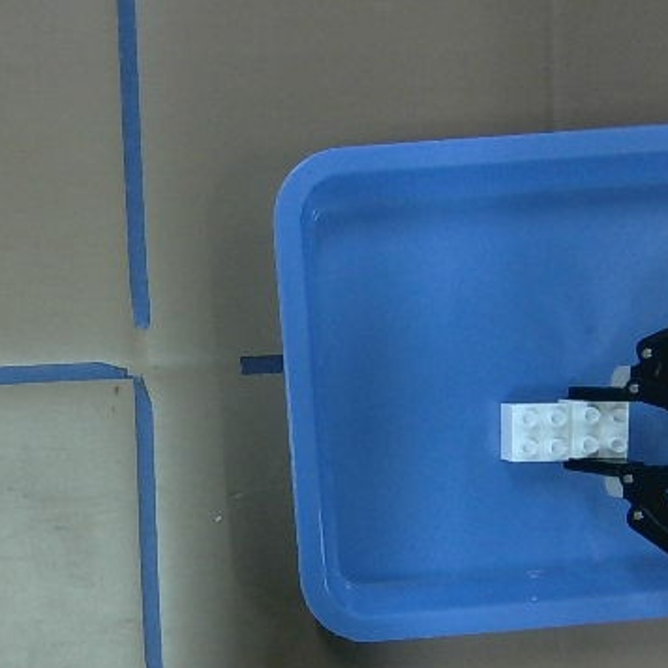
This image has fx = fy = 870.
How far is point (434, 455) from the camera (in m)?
0.502
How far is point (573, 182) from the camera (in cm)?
49.1
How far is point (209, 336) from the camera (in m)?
0.498
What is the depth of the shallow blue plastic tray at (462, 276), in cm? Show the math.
Physical size ≈ 26.7 cm
Edges: (546, 134), (579, 622)
Size in pixels = √((579 - 546)² + (622 - 134)²) = 489 px
Depth = focal length · physical size / size in pixels = 870 · 26.7 / 489 = 47.5 cm
